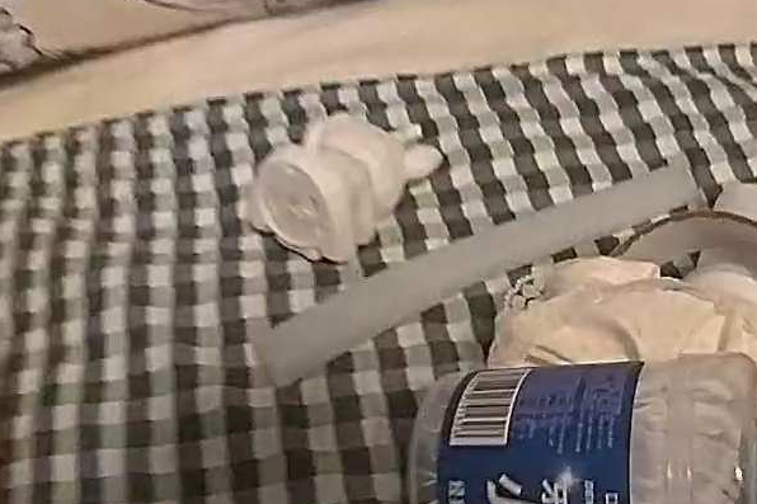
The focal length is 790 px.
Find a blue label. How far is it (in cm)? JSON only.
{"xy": [535, 446], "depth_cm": 18.9}
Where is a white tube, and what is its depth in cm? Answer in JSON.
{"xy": [295, 348], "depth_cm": 27.6}
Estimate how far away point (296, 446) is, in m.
0.256
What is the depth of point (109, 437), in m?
0.254
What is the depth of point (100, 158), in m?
0.335
